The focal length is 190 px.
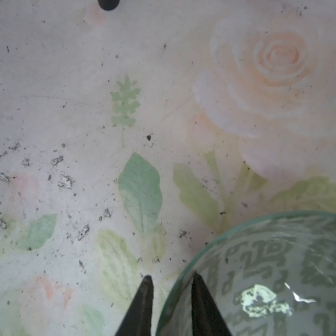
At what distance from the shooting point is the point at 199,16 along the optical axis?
13.8cm

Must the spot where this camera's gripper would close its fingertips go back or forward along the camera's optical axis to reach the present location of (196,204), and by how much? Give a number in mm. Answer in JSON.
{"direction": "forward", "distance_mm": 37}

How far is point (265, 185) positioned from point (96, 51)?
0.495 ft

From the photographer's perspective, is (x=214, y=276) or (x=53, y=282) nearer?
(x=214, y=276)

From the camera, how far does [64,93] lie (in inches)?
5.61

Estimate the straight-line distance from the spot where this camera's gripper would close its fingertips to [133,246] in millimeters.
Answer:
46

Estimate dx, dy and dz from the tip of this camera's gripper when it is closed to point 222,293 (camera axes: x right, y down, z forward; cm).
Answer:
(3.3, 1.7, 2.0)

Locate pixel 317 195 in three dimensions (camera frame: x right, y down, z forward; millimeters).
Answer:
(100, 17, 123)

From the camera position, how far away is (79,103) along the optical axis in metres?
0.14

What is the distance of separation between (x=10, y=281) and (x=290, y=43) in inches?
10.05

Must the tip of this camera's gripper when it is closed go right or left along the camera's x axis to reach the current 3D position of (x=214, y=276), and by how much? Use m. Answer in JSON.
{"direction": "right", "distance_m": 0.027}

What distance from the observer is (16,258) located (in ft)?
0.45

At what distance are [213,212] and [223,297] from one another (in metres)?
0.05

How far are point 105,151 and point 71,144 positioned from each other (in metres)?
0.03

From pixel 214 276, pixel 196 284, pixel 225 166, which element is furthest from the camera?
pixel 225 166

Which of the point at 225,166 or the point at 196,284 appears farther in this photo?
the point at 225,166

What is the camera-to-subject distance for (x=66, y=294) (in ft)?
0.43

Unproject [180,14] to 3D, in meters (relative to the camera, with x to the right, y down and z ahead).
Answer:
(0.009, -0.102, 0.140)

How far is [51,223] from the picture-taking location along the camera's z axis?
13.7 centimetres

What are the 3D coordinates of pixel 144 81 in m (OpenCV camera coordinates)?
(-0.017, -0.058, 0.138)

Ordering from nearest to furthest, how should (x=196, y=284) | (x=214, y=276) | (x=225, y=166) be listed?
(x=196, y=284)
(x=214, y=276)
(x=225, y=166)

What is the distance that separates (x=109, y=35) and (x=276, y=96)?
0.416ft

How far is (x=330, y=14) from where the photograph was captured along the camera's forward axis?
13.1cm

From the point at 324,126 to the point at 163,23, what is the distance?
5.12 inches

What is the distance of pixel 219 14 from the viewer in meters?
0.14

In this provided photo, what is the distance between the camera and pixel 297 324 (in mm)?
106

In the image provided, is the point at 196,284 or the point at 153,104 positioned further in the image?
the point at 153,104
